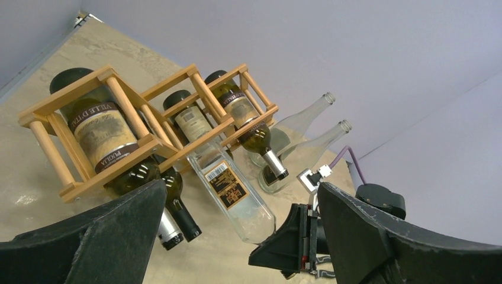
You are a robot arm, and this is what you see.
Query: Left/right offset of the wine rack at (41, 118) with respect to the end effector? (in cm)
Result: Left by 26.2 cm
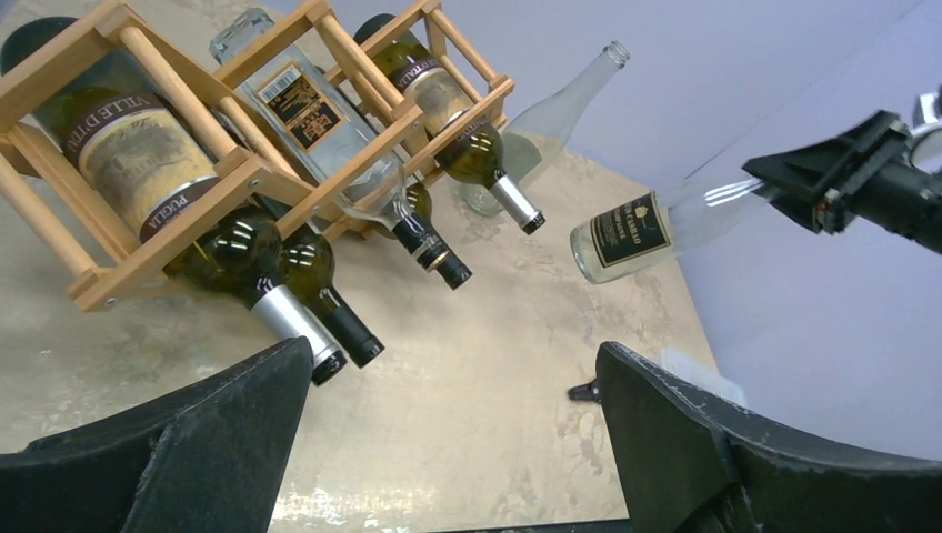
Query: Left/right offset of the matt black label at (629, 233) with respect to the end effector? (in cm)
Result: Right by 17.9 cm
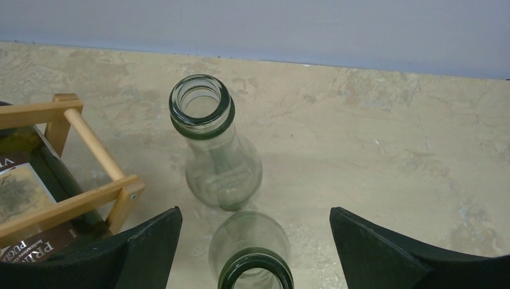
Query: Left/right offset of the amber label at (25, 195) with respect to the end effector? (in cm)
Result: Left by 18.9 cm
